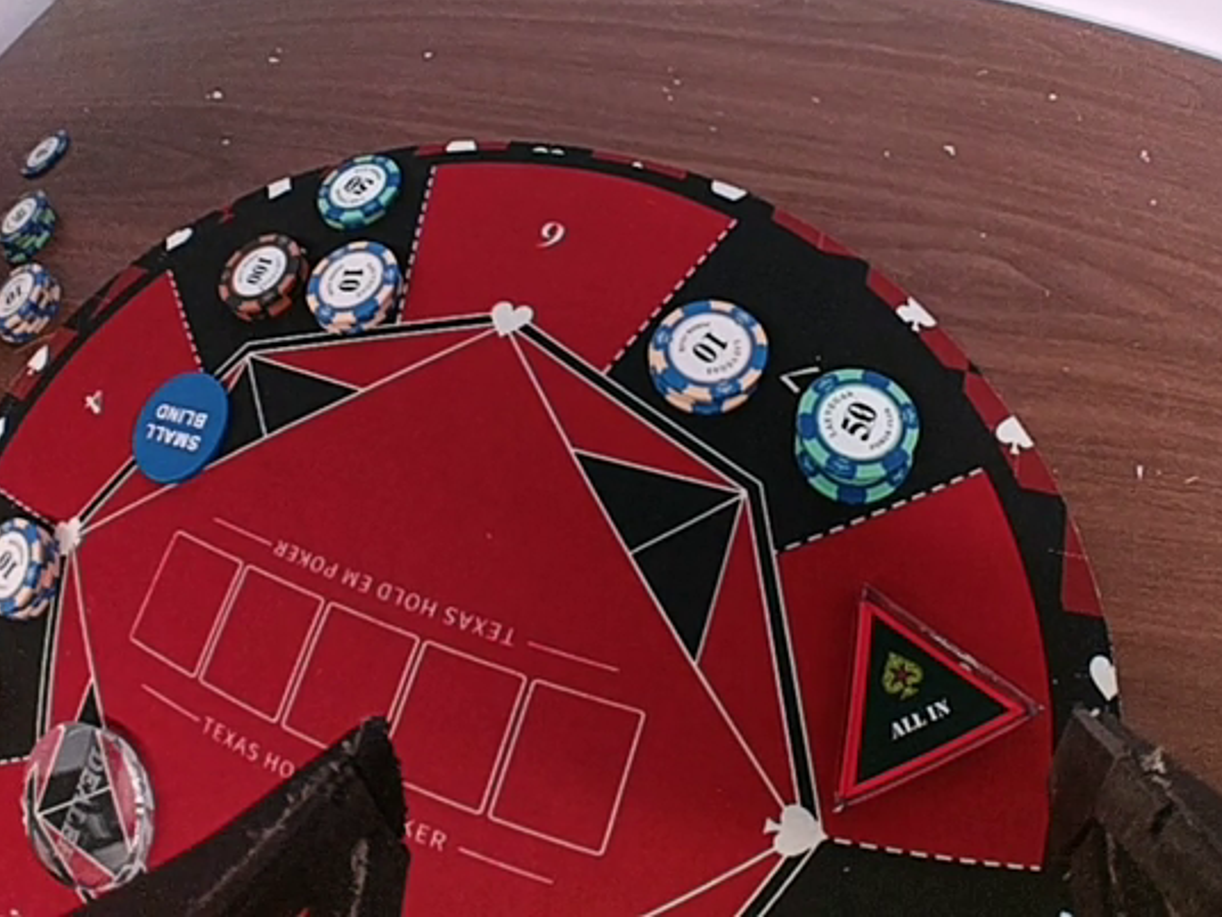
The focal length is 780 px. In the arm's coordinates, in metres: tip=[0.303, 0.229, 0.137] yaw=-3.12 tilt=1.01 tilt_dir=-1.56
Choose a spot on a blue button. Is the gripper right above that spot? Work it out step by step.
Blue button: at (181, 425)
Where the gripper would land: (731, 802)
Error right in the picture ≈ -0.213 m
Error up in the picture ≈ 0.117 m
Picture right, in the arm's axes = (cos(yaw), sin(yaw)) = (cos(-3.12), sin(-3.12)) = (-1.000, -0.022)
Picture up, in the arm's axes = (-sin(yaw), cos(yaw)) = (0.022, -1.000)
Move = error right · picture right + error up · picture up = -0.213 · (-1.000, -0.022) + 0.117 · (0.022, -1.000) = (0.216, -0.112) m
New position = tip + move = (0.303, 0.229) + (0.216, -0.112) = (0.519, 0.117) m
Length of the move = √(0.216² + (-0.112)²) = 0.243 m
Lined up (within 0.02 m)? 0.243 ≥ 0.02, so no
